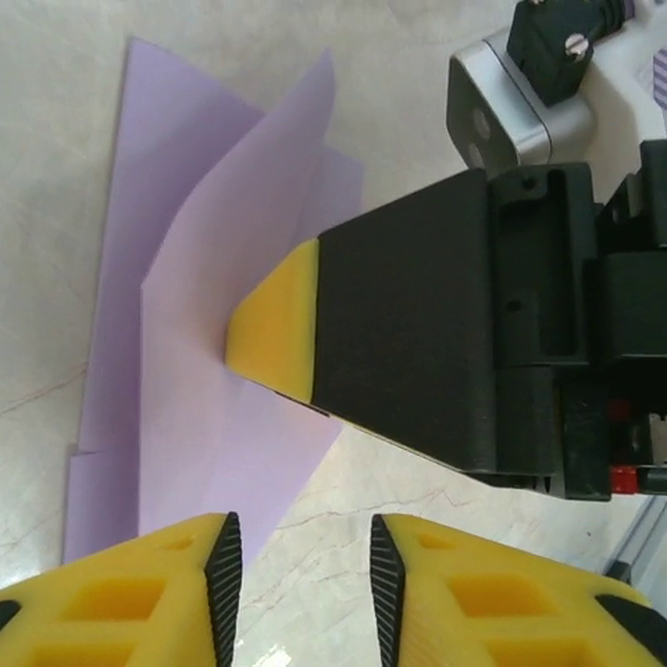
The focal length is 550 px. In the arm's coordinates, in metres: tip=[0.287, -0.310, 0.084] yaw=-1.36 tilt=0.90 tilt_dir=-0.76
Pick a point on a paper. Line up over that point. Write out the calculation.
Paper: pixel (254, 186)
Where the gripper would land: (114, 474)
Gap right in the picture ≈ 0.041 m
Gap up in the picture ≈ 0.080 m
Picture right, in the arm's axes = (cos(yaw), sin(yaw)) = (cos(-1.36), sin(-1.36)) = (0.209, -0.978)
Picture up, in the arm's axes = (-sin(yaw), cos(yaw)) = (0.978, 0.209)
Move = gap right · picture right + gap up · picture up = 0.041 · (0.209, -0.978) + 0.080 · (0.978, 0.209) = (0.087, -0.023) m
Target = tip + move = (0.287, -0.310) + (0.087, -0.023) = (0.374, -0.333) m
Distance to move = √(0.087² + (-0.023)²) = 0.090 m
Lined up before the move (within 0.02 m)? 0.090 ≥ 0.02, so no
